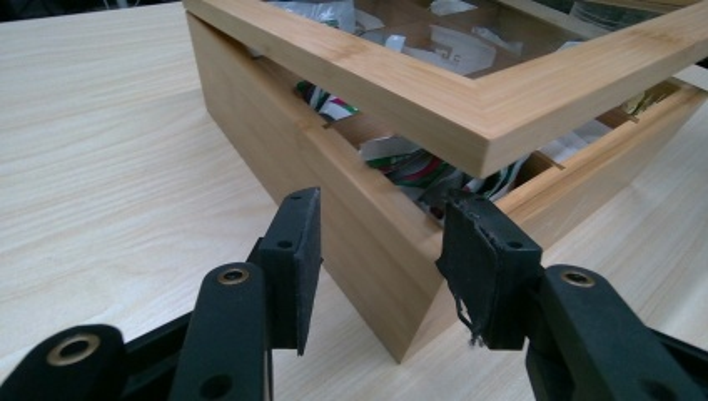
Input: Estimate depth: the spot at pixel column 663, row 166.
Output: ~28.2 cm
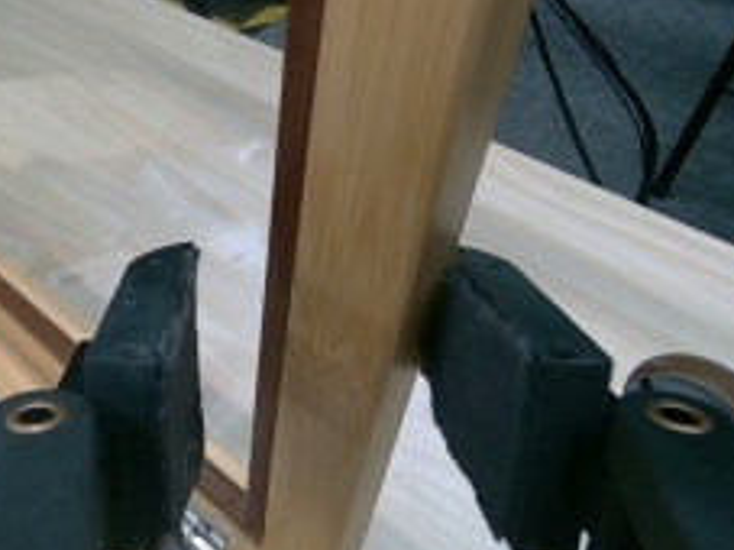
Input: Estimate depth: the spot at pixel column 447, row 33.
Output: ~6.2 cm
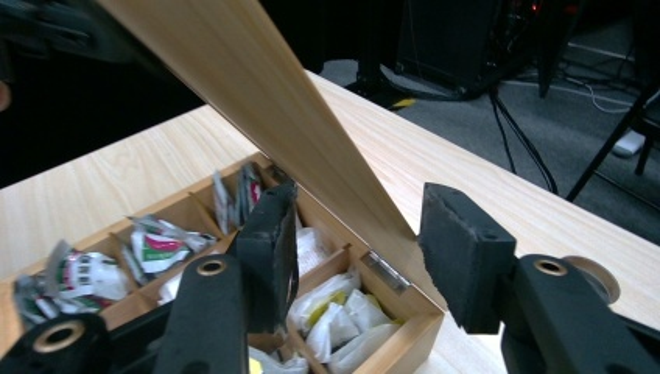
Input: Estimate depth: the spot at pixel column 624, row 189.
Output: ~115.8 cm
